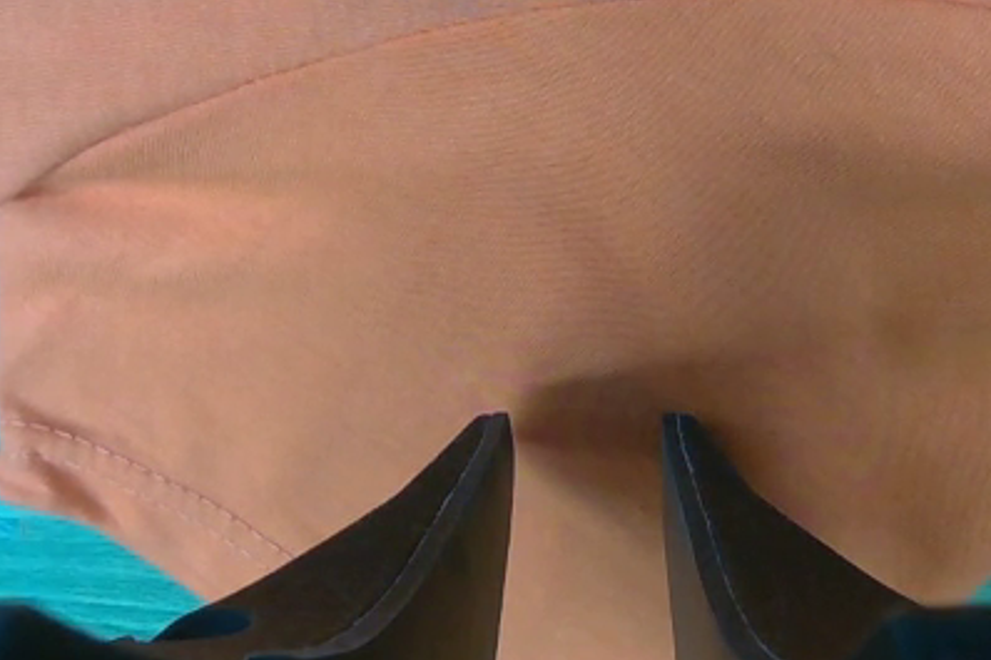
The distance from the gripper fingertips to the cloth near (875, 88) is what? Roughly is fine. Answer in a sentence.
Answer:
The separation between the fingertips and the cloth measures 3in.
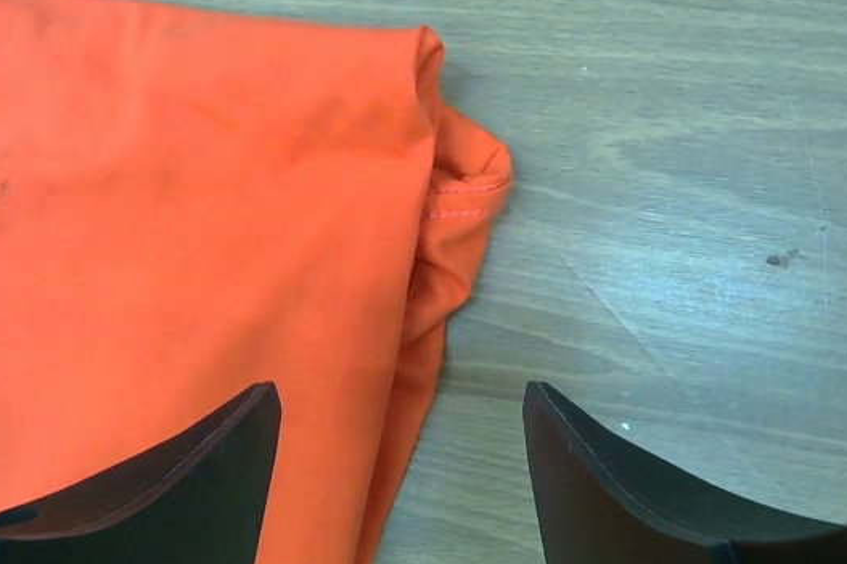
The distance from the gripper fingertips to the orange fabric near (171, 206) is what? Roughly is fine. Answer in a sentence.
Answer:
The separation between the fingertips and the orange fabric measures 4in.
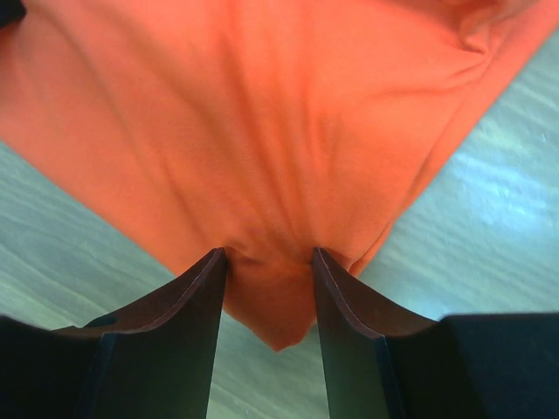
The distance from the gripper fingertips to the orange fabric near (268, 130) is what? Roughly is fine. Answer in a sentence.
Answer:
The separation between the fingertips and the orange fabric measures 2in.
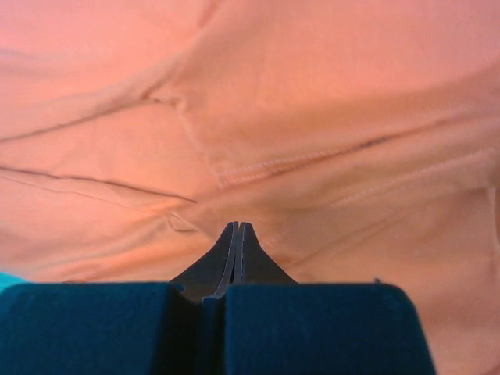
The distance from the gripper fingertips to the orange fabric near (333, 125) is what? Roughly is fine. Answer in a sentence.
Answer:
The separation between the fingertips and the orange fabric measures 3in.
